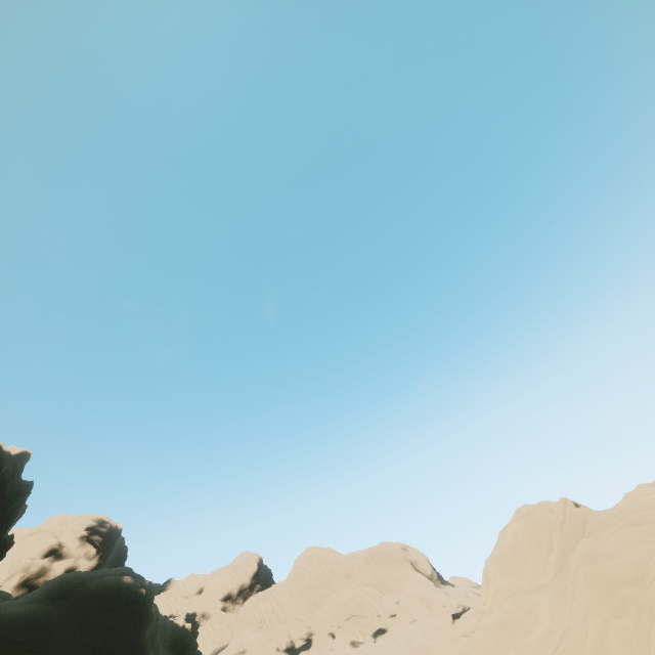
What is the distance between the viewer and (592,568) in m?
14.1

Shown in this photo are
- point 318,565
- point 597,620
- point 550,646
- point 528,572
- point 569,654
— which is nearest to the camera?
point 597,620

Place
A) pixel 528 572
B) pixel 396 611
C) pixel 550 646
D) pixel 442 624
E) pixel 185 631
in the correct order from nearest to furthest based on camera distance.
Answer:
pixel 550 646
pixel 528 572
pixel 185 631
pixel 442 624
pixel 396 611

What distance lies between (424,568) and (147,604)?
6039cm

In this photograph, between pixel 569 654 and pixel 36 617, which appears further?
pixel 36 617

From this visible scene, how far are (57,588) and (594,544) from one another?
47146 mm

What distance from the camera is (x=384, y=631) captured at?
196 feet

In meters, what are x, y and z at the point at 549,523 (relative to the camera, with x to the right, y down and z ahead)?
(13.63, 12.05, 20.14)

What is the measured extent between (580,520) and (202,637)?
288 ft

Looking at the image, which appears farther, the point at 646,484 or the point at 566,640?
the point at 646,484

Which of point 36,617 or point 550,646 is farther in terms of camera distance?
point 36,617

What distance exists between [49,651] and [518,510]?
125 feet

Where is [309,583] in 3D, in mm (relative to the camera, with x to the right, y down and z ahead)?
(-4132, 59151, 75562)

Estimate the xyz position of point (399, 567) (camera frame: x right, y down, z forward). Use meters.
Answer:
(15.38, 51.16, 69.81)

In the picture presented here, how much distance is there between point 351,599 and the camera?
65938 millimetres

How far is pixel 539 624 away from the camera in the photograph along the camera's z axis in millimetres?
16453

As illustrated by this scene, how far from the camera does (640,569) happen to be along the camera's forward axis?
1277cm

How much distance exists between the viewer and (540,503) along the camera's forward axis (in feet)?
70.9

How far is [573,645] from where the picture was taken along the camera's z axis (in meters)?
13.9

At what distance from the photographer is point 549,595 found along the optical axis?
16.5 metres

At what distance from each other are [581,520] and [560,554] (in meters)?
2.44

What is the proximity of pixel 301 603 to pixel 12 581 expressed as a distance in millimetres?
66661

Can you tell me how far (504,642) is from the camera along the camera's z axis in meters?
17.8
